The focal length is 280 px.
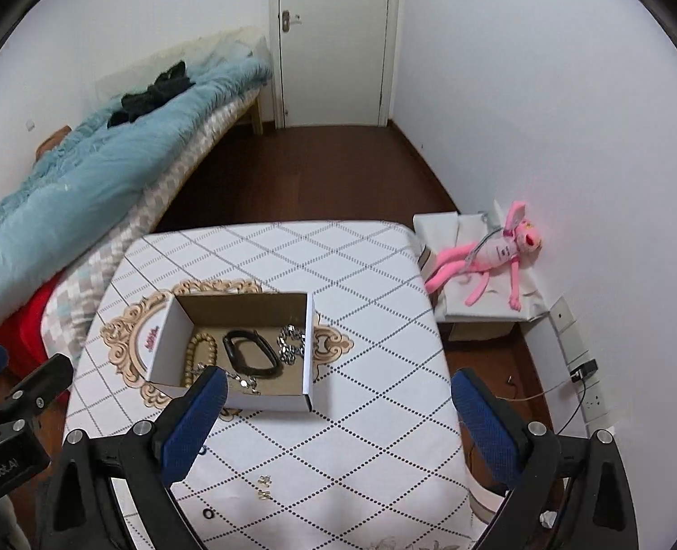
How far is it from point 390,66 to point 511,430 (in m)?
2.353

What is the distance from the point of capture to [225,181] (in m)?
1.457

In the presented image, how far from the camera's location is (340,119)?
6.698 feet

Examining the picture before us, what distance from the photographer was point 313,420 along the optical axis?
0.280m

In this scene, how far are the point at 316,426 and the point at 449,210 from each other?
1.251 meters

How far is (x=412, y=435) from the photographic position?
0.267m

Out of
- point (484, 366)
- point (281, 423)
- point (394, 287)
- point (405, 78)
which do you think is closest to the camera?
point (281, 423)

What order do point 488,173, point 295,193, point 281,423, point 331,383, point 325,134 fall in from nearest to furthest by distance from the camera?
1. point 281,423
2. point 331,383
3. point 488,173
4. point 295,193
5. point 325,134

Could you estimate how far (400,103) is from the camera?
1.757 meters

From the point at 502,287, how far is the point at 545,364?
10.92 inches

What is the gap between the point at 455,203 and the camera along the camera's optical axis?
1203 mm

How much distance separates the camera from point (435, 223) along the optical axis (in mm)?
888

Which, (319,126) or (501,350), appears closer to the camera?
(501,350)

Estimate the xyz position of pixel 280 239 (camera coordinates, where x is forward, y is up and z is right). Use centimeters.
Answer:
(47.2, 6.2, -10.0)

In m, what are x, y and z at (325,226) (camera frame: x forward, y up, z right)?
(0.496, 0.087, -0.024)

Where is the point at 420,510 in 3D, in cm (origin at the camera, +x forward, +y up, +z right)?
(20.7, -24.9, 8.8)

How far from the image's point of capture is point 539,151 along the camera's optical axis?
593 millimetres

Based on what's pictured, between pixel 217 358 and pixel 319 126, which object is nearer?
pixel 217 358

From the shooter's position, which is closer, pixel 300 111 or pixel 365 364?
pixel 365 364

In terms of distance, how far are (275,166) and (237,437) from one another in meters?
1.575

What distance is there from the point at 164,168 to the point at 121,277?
39.3 centimetres

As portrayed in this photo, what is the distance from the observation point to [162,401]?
0.906ft

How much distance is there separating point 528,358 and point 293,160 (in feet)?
5.285
